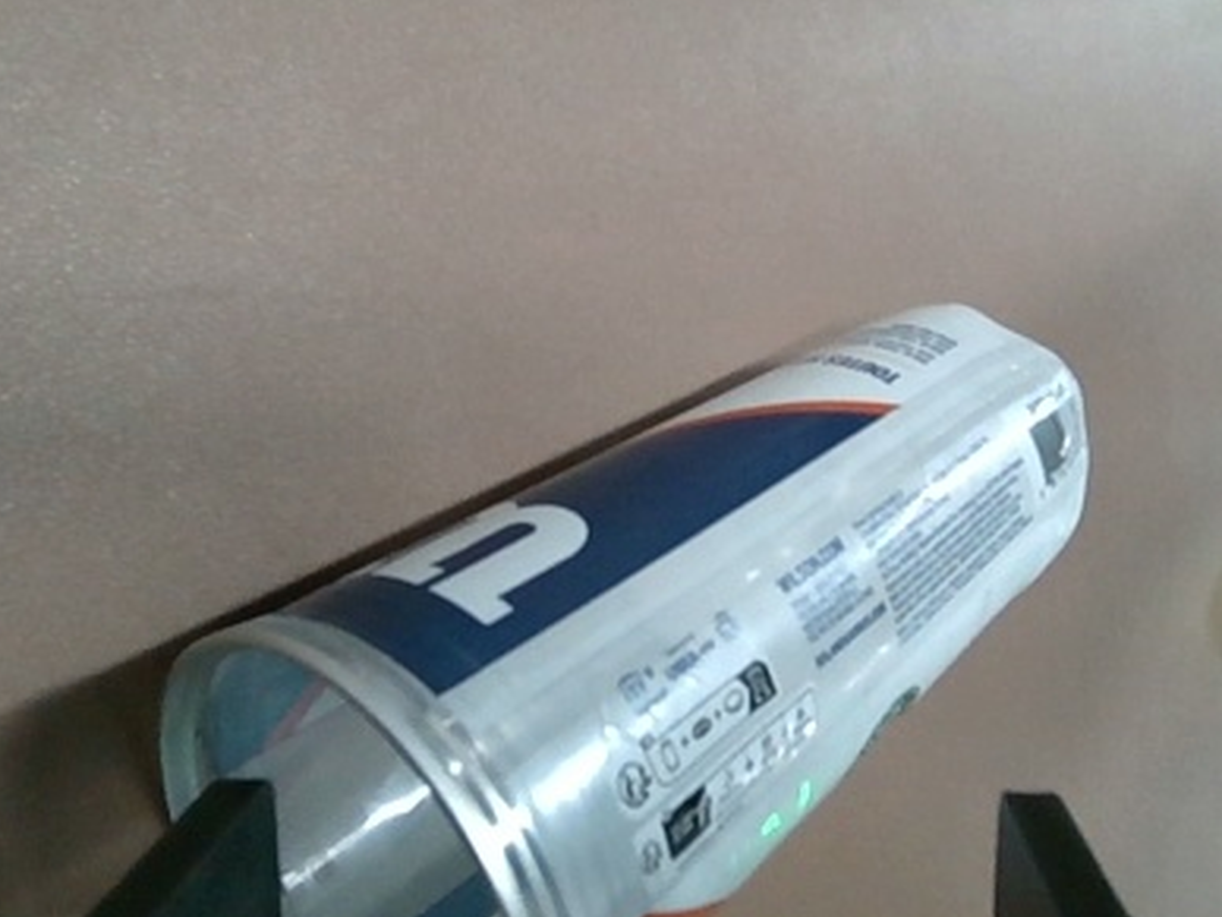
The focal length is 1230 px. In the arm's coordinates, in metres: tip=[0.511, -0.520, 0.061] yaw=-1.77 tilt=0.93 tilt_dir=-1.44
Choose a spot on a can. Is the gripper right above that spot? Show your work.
Can: at (707, 704)
Going straight down, the gripper lands at: (638, 860)
Offset right in the image ≈ 0.011 m
Offset up in the image ≈ 0.020 m
Image right, in the arm's axes = (cos(yaw), sin(yaw)) = (cos(-1.77), sin(-1.77)) = (-0.198, -0.980)
Image up, in the arm's axes = (-sin(yaw), cos(yaw)) = (0.980, -0.198)
Move = offset right × image right + offset up × image up = 0.011 × (-0.198, -0.980) + 0.020 × (0.980, -0.198) = (0.017, -0.015) m
New position = tip + move = (0.511, -0.520) + (0.017, -0.015) = (0.528, -0.535) m
Distance to move = √(0.017² + (-0.015)²) = 0.023 m
Lined up (within 0.02 m)? 0.023 ≥ 0.02, so no
